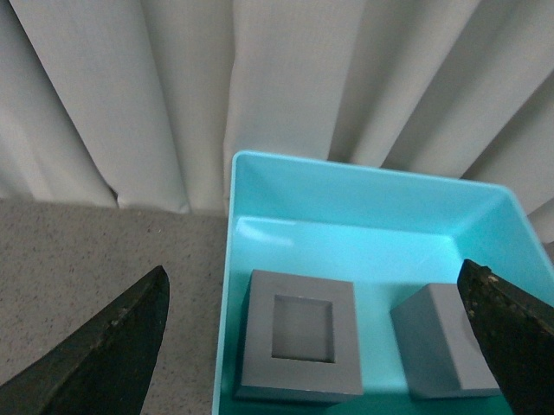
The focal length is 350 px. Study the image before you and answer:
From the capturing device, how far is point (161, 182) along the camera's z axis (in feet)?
1.179

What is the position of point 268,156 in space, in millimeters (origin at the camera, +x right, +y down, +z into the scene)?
(-8, -56, 345)

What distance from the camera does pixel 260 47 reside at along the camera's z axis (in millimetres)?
241

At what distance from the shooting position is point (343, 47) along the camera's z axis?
0.251 m

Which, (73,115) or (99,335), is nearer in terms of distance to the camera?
(99,335)

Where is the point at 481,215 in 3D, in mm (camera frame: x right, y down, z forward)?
(257, 4, 429)

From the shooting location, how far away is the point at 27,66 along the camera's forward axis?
25.0 cm

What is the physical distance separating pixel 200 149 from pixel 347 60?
0.168 meters

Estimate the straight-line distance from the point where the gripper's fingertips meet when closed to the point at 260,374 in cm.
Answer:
17.3

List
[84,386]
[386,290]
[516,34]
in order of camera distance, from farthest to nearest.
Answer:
[386,290] > [516,34] > [84,386]

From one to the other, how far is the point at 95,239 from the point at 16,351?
123 mm

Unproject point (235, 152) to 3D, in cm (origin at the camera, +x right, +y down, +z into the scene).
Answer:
(-4.0, -5.9, 33.9)

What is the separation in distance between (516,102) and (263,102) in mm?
249

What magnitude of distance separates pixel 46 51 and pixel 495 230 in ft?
1.531

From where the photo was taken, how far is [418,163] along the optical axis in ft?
1.276

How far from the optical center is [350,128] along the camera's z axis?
13.48 inches

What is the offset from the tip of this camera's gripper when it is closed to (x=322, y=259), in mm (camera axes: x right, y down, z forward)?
(44, 37, 308)

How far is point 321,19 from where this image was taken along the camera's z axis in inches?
9.05

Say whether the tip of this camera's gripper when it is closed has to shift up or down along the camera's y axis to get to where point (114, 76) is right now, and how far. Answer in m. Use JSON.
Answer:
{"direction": "up", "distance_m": 0.114}

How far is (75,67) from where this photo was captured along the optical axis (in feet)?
0.746

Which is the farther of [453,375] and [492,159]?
[492,159]

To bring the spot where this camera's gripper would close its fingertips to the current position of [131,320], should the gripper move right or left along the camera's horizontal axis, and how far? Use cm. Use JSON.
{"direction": "left", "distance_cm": 4.3}

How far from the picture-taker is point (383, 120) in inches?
12.47

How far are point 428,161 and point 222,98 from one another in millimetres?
235

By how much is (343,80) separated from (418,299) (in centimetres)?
21.8

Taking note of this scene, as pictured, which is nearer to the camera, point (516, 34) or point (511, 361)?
point (511, 361)

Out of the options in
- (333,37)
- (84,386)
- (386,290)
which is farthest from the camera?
(386,290)
